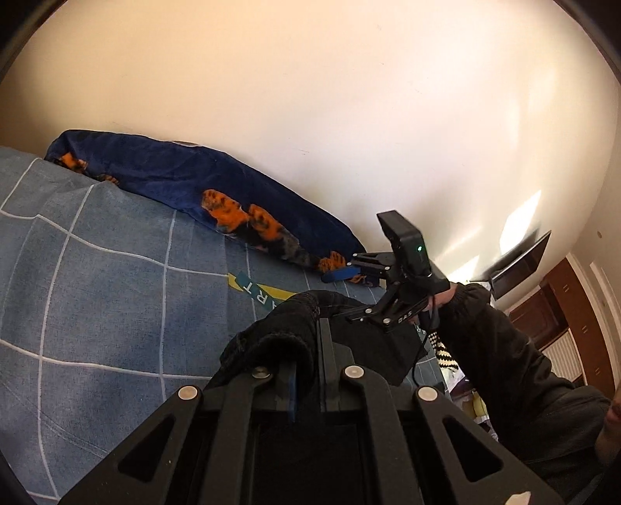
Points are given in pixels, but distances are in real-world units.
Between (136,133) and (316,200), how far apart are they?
433 millimetres

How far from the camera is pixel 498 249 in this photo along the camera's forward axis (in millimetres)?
1070

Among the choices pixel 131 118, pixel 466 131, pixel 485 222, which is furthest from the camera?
pixel 485 222

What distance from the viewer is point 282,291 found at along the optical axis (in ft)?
1.190

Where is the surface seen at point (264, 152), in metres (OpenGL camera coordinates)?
(-0.091, 0.200, -0.444)

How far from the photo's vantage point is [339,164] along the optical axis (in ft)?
1.675

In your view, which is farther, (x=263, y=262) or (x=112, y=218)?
(x=263, y=262)

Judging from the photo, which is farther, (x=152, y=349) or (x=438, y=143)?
(x=438, y=143)

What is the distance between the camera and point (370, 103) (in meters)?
0.414

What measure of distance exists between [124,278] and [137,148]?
0.593 feet

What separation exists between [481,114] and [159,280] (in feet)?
2.607

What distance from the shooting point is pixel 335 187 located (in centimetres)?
55.7

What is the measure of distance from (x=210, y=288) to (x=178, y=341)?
81 mm

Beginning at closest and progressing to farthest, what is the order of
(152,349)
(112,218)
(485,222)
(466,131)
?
1. (152,349)
2. (112,218)
3. (466,131)
4. (485,222)

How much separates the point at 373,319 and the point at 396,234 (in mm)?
101

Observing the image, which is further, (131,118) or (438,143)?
(438,143)

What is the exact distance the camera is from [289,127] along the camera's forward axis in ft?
1.370

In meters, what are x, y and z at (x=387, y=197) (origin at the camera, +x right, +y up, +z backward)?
(0.211, 0.152, -0.623)

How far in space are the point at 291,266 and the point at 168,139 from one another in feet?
1.113

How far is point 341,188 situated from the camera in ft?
1.851

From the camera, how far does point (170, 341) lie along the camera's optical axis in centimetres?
19.0

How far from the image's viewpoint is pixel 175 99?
1.012 feet

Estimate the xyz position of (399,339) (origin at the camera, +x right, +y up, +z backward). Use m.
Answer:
(0.233, -0.224, -0.568)
